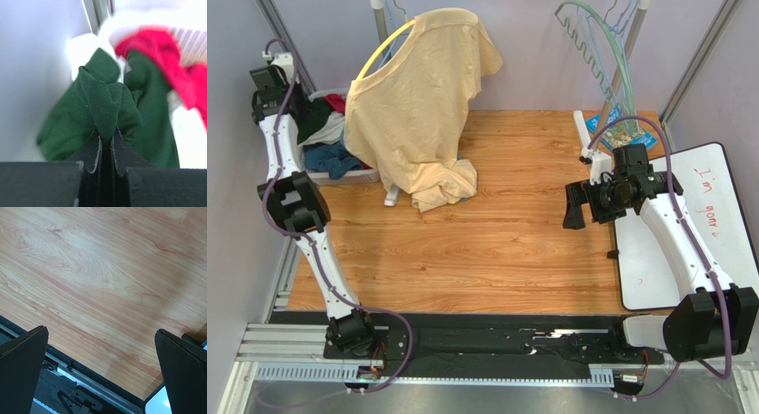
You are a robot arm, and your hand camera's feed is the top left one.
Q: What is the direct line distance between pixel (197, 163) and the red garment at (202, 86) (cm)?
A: 12.0 cm
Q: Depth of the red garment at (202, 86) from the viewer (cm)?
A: 25.7 cm
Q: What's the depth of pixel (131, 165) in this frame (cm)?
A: 7.6 cm
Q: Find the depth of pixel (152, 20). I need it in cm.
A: 23.8 cm
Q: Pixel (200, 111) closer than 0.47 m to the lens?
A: yes
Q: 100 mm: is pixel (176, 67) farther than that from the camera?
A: yes
